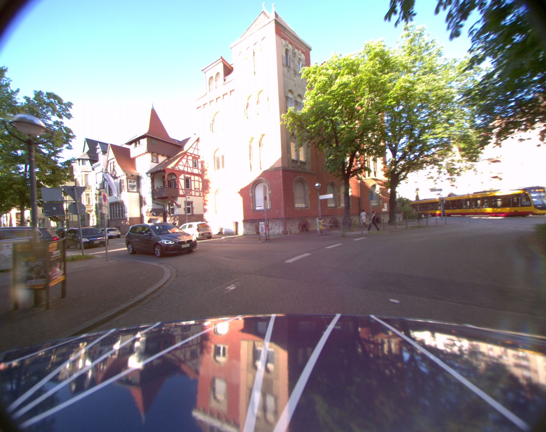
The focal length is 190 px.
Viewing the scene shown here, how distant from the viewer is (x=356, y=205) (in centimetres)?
2106

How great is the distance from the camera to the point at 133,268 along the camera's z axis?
7.48 metres

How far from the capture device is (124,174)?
28.1m

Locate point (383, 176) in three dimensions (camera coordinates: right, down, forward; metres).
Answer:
(11.48, -4.35, 20.05)

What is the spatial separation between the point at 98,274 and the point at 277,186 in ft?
37.9

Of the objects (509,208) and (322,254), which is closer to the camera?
(322,254)

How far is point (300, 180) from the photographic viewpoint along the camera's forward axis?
16453 mm

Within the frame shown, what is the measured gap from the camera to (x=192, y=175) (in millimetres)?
29772

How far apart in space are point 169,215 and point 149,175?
21.0ft

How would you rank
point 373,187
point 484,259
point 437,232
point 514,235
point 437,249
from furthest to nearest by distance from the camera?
point 373,187 → point 437,232 → point 514,235 → point 437,249 → point 484,259

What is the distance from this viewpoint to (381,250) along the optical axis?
832cm

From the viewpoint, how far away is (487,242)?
9243 millimetres

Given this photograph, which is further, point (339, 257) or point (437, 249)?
point (437, 249)

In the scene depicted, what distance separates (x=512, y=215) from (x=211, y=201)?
34899 mm

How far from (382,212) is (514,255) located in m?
16.3

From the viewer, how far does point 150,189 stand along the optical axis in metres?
27.9

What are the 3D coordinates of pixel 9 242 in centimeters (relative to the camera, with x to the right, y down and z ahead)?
(-1157, 108, 840)

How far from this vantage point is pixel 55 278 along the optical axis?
394 cm

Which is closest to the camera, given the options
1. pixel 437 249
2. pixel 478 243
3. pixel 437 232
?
pixel 437 249

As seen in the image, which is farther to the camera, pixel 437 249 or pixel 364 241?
pixel 364 241

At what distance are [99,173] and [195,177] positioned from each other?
17.6 meters

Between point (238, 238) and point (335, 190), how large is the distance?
11.0 m

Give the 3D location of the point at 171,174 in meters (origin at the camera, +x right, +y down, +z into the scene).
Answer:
(-15.17, -6.44, 28.33)
